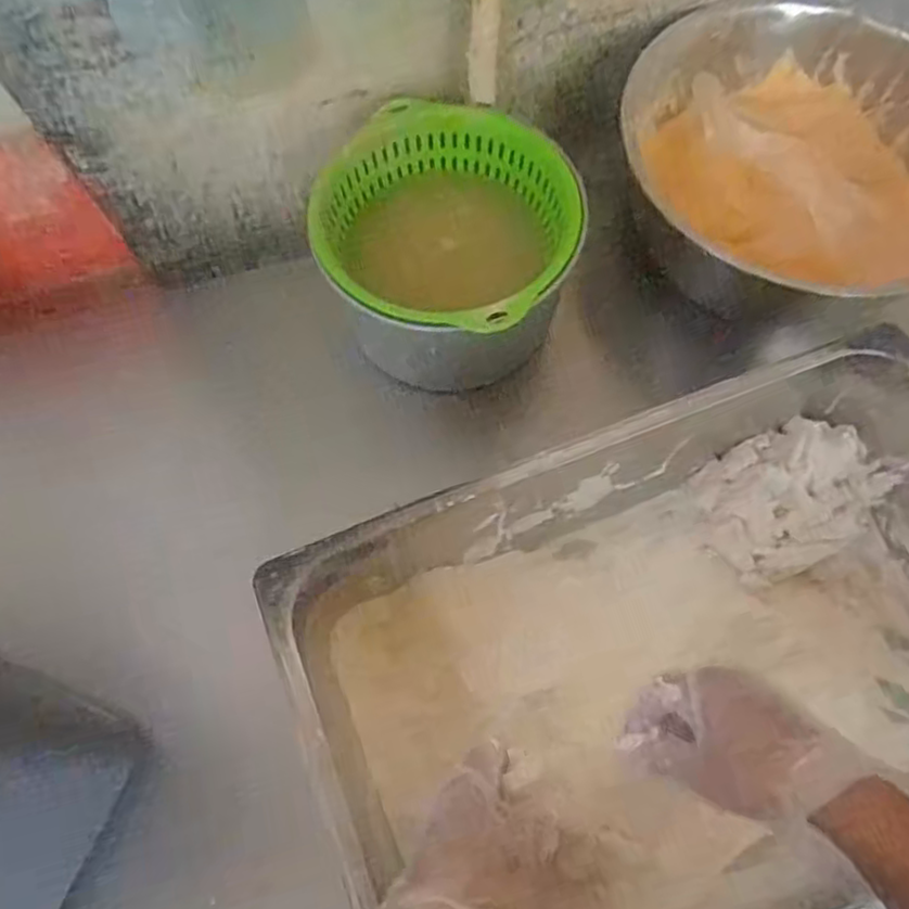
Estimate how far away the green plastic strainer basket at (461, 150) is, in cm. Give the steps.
Edge pixels: (306, 214), (587, 214)
Physical size ≈ 25.1 cm
Size in pixels = 587 − 306 = 281 px
Focal length ≈ 750 px
Distance = focal length × physical size / size in pixels = 750 × 25.1 / 281 = 67.0 cm
